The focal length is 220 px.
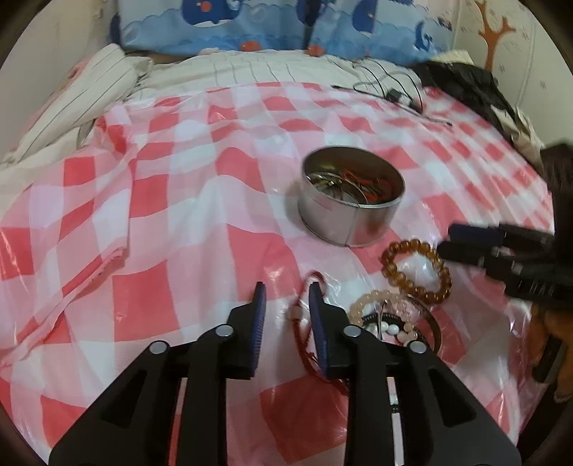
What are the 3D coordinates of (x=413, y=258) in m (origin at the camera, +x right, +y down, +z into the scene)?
(0.117, 0.023, 0.175)

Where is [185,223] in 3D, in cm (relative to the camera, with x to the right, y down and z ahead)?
(-7.8, -0.8, 16.1)

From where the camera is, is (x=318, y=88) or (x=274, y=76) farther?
(x=274, y=76)

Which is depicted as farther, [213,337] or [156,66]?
[156,66]

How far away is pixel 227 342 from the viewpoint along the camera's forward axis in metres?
0.072

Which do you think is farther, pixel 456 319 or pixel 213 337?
pixel 456 319

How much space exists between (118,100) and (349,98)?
1.990 ft

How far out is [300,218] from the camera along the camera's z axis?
20.5 cm

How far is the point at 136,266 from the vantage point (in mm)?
145

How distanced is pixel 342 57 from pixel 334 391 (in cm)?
99.9

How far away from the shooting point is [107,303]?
12.1cm

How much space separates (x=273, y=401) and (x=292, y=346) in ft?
0.124

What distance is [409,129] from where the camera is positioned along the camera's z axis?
12.83 inches

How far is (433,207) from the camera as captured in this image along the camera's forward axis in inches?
8.30

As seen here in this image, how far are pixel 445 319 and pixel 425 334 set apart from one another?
0.027m

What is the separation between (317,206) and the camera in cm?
17.6

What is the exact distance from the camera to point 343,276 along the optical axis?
0.165m
